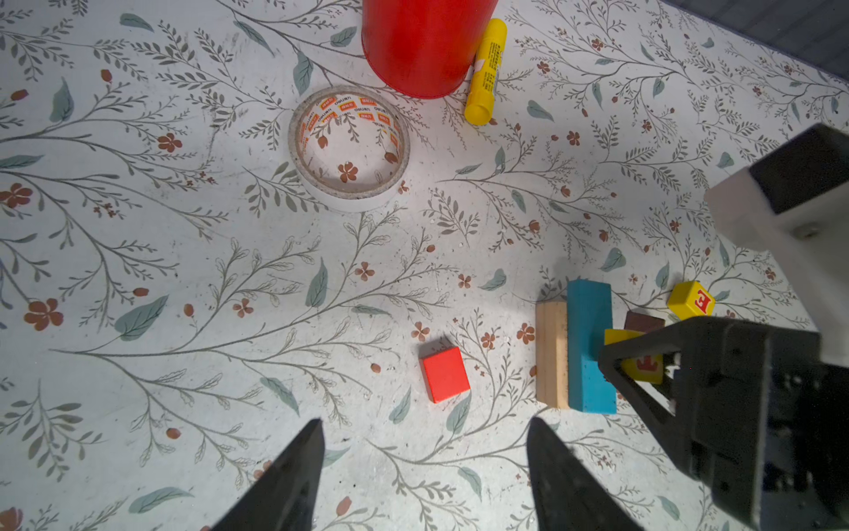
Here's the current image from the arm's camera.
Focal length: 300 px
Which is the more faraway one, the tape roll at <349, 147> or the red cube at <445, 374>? the tape roll
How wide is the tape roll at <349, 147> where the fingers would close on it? approximately 90 mm
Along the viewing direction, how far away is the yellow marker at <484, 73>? approximately 272 mm
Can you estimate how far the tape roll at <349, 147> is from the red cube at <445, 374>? approximately 189 mm
